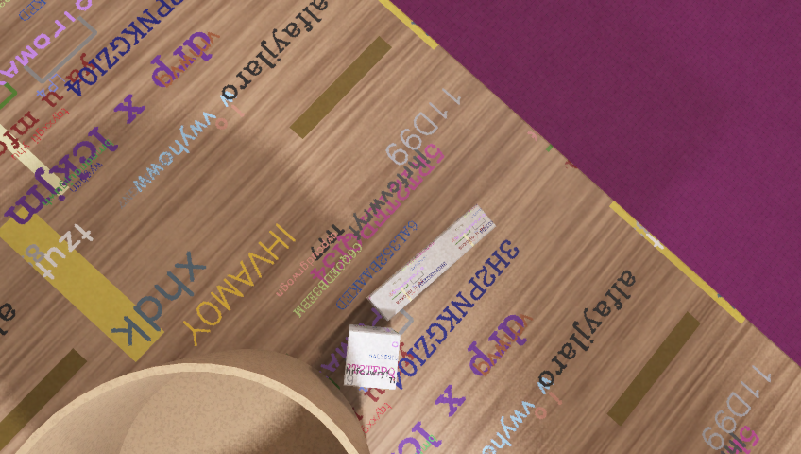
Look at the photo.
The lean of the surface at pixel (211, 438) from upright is 90°.
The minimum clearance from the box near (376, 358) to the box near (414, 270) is 0.7 centimetres.
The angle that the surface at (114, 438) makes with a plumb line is 3°.
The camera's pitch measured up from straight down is 9°.
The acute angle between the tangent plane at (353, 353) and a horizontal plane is 0°.
